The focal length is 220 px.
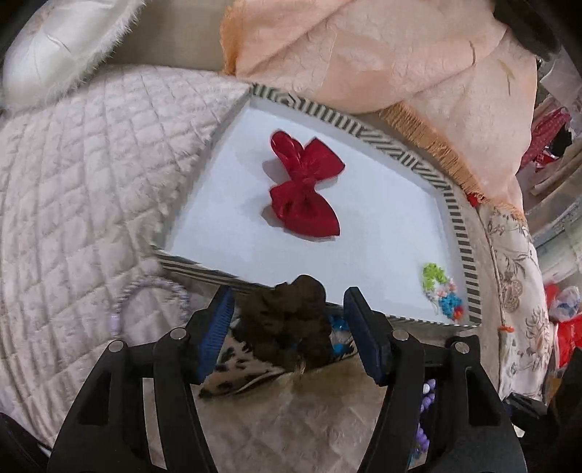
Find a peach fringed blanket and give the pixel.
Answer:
[364, 47]

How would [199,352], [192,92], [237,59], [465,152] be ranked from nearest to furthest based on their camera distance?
1. [199,352]
2. [192,92]
3. [237,59]
4. [465,152]

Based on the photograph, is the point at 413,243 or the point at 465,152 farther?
the point at 465,152

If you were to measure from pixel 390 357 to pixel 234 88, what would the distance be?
1.145 feet

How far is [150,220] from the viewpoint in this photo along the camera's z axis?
0.147 m

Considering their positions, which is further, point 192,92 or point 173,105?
point 192,92

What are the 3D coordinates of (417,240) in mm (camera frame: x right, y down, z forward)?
(156, 2, 240)

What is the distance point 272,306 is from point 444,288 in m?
0.229

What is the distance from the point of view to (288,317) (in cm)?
11.1

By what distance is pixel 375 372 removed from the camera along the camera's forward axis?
6.5cm

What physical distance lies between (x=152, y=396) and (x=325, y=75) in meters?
0.419

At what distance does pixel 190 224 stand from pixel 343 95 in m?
0.303

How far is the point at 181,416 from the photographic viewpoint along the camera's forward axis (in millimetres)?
40

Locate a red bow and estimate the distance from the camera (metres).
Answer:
[304,189], 0.184 metres

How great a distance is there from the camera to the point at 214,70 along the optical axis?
29.9 centimetres

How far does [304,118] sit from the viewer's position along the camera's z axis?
262mm

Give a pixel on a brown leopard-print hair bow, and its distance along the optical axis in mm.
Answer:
[287,324], 110 mm

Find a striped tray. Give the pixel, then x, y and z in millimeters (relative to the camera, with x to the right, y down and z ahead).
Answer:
(460, 222), at (254, -24, 257)

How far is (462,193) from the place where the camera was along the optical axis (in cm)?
42.9

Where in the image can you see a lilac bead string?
(116,324)

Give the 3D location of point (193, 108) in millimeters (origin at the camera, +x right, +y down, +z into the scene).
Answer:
(-113, -154, 217)

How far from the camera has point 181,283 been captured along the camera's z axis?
0.136 m
